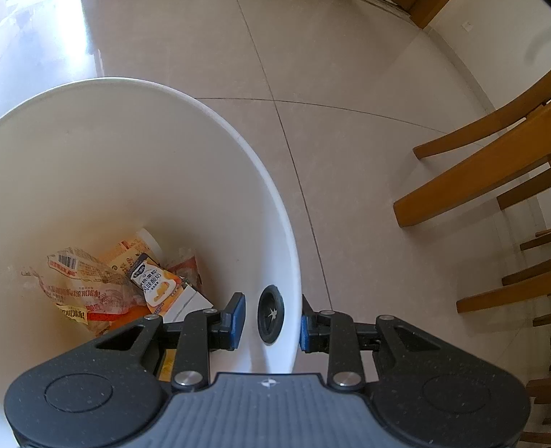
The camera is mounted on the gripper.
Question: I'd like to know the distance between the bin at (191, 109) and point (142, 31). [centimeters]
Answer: 65.9 cm

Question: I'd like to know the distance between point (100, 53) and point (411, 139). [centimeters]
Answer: 87.1 cm

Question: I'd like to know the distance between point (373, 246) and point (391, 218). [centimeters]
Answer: 9.7 cm

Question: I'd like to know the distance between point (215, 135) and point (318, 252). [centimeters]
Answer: 34.7 cm

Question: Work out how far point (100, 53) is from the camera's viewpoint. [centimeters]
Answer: 46.2 cm

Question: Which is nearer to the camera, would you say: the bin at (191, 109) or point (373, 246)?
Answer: the bin at (191, 109)

